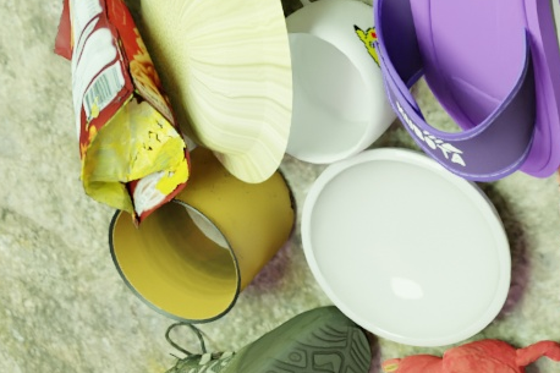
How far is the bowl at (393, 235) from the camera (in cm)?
76.0
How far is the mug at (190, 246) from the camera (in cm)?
78.8
